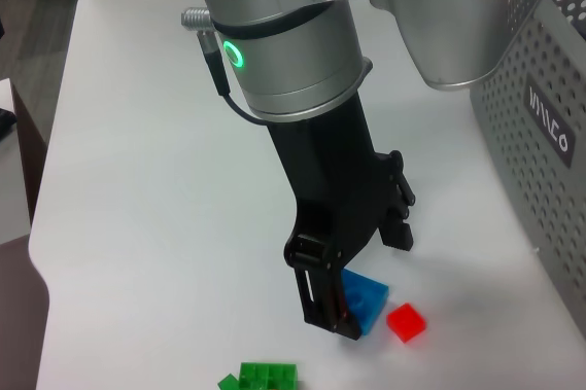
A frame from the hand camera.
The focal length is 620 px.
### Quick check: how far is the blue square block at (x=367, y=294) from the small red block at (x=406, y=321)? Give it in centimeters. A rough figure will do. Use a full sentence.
Measured in 3D, the distance from the blue square block at (x=367, y=294) to the small red block at (x=406, y=321) is 3 cm.

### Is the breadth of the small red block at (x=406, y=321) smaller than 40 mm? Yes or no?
Yes.

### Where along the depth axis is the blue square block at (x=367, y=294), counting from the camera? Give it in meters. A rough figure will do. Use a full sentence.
Looking through the camera, the blue square block at (x=367, y=294) is about 0.37 m away.

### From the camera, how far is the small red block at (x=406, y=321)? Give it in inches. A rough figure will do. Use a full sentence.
From the viewpoint of this photo, the small red block at (x=406, y=321) is 14 in away.

